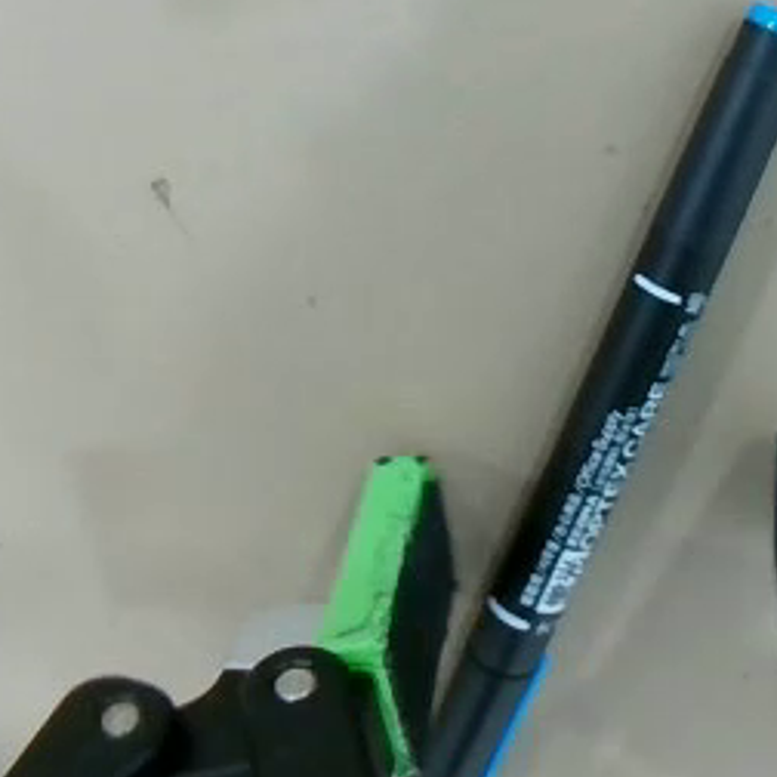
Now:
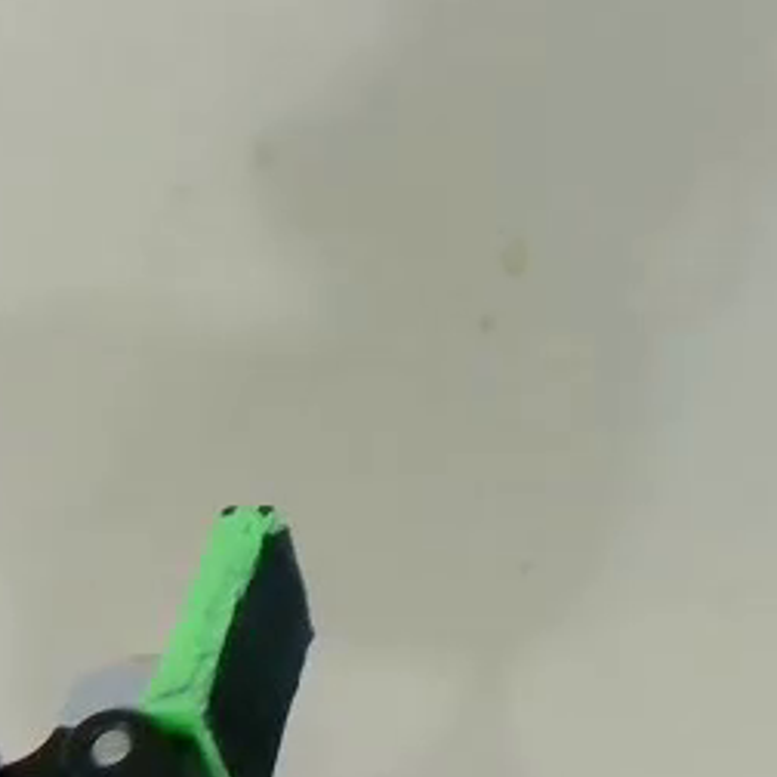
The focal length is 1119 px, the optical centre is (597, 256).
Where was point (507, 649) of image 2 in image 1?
out of view
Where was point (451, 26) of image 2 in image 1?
out of view
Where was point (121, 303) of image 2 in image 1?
out of view
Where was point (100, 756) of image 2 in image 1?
on the gripper
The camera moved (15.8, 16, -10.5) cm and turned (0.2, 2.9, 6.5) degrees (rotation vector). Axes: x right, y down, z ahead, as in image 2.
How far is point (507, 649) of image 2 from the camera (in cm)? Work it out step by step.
In image 1: out of view, so can't triangulate
Estimated depth ≈ 37.3 cm
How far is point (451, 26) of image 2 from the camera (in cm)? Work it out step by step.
In image 1: out of view, so can't triangulate
Estimated depth ≈ 29.8 cm
